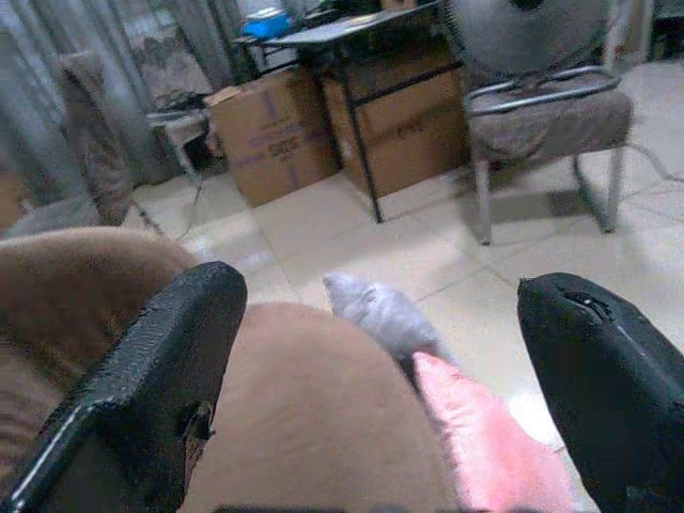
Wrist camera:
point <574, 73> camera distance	130 cm
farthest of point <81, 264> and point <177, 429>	point <81, 264>
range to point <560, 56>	120 cm
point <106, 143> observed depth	134 cm
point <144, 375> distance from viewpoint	6 cm
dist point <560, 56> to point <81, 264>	126 cm
